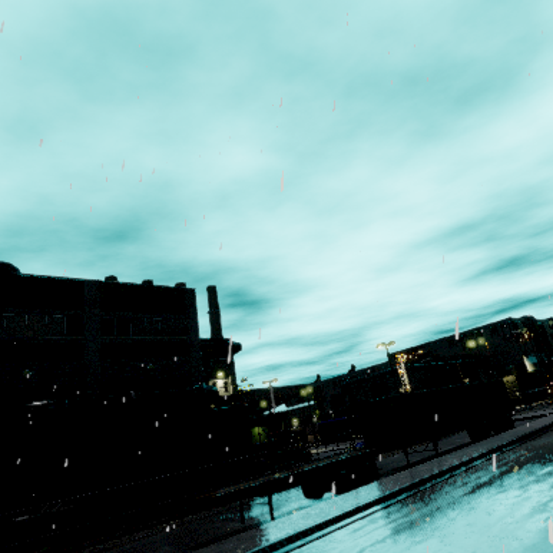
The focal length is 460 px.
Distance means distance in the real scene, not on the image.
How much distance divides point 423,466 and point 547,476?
26.8 ft

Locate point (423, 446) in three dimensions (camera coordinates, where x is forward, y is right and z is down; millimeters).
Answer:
(37169, 11621, 12966)

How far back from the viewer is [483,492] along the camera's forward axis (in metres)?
15.8

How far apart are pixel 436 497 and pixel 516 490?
9.13 ft

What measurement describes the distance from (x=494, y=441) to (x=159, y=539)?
18618mm

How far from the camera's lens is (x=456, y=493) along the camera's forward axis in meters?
16.6

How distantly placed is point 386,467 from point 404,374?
2592cm

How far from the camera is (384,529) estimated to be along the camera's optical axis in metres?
13.9

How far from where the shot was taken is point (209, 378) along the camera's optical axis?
57.1 metres

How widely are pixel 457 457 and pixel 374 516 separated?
9.98 metres

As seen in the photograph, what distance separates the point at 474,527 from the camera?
1188 centimetres

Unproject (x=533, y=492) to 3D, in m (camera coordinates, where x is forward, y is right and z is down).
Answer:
(14.17, 7.71, 6.31)

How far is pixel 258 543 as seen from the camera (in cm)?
1436

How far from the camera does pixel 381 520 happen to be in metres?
15.0

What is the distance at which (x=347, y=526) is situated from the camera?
1534 centimetres

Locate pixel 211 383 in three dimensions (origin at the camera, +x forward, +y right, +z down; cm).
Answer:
(5702, -740, 1221)

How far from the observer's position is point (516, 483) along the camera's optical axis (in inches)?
628
